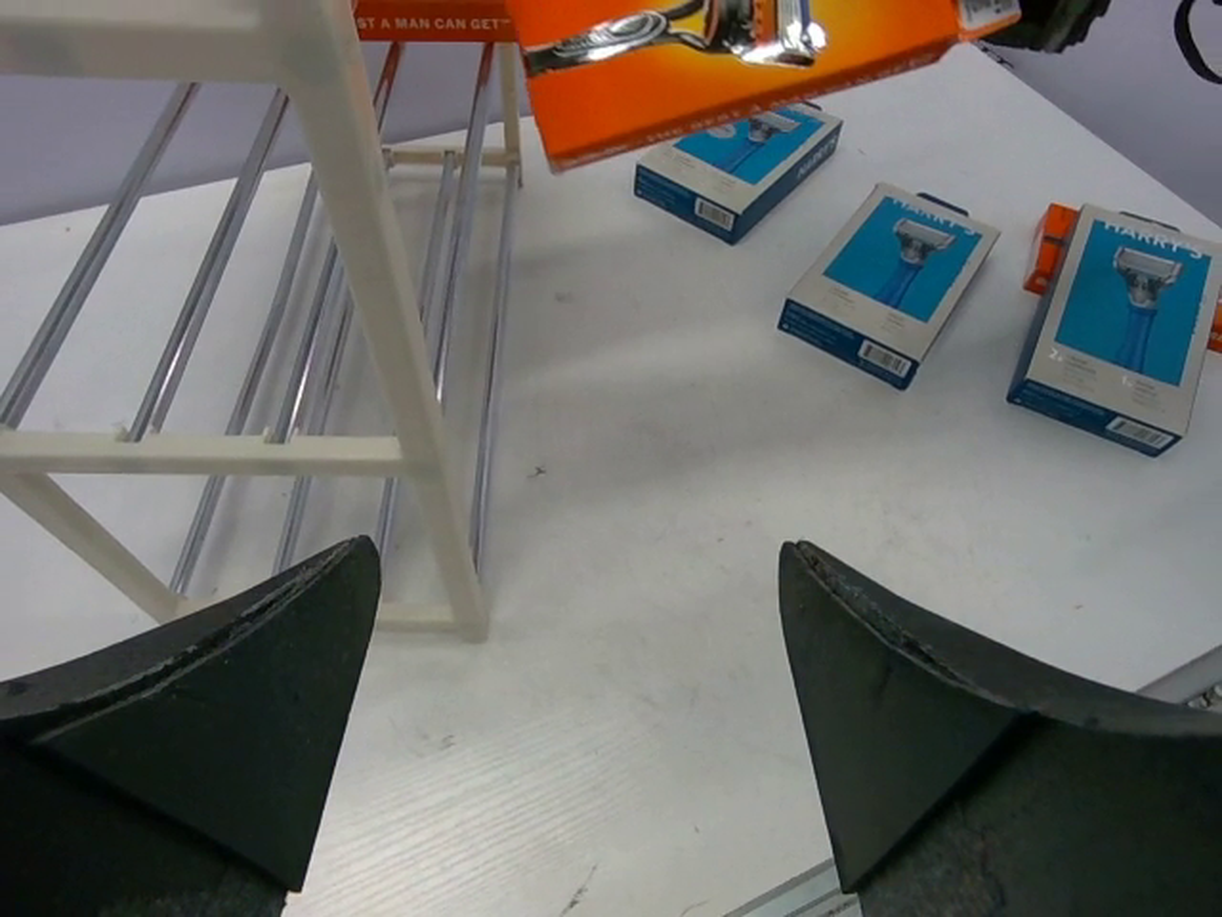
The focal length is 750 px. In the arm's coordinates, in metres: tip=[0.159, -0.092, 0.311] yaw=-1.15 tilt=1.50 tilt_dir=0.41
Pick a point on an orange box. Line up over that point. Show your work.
Orange box: pixel (625, 75)
Spot straight below the gripper: (572, 826)
Offset right in the image ~ 0.012 m
Offset up in the image ~ 0.239 m
Image right, in the arm's axes = (cos(yaw), sin(yaw)) = (cos(-1.15), sin(-1.15)) = (0.408, -0.913)
Image up, in the arm's axes = (-sin(yaw), cos(yaw)) = (0.913, 0.408)
Move = offset right * image right + offset up * image up = 0.012 * (0.408, -0.913) + 0.239 * (0.913, 0.408) = (0.223, 0.087) m
New position = tip + move = (0.159, -0.092) + (0.223, 0.087) = (0.382, -0.005) m
Length of the move = sqrt(0.223**2 + 0.087**2) = 0.239 m
Already lined up (within 0.02 m)? 0.239 >= 0.02, so no
